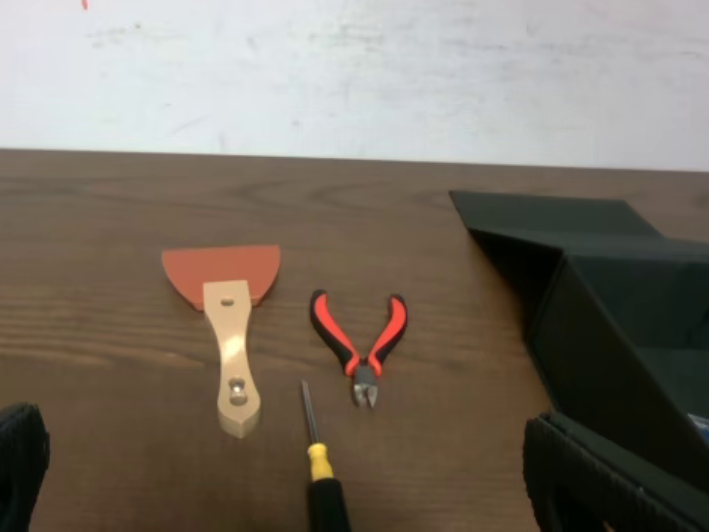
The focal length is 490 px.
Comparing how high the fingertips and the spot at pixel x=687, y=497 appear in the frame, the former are higher.
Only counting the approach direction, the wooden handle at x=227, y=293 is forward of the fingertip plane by 24.8 centimeters.
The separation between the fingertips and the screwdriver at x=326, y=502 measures 16.8 centimeters.
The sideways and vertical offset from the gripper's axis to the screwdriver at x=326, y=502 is 1.9 centimeters to the right and 13.9 centimeters down.
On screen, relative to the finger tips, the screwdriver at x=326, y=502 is lower.
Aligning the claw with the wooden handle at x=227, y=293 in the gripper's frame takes 4.6 centimeters to the left and 11.0 centimeters down.
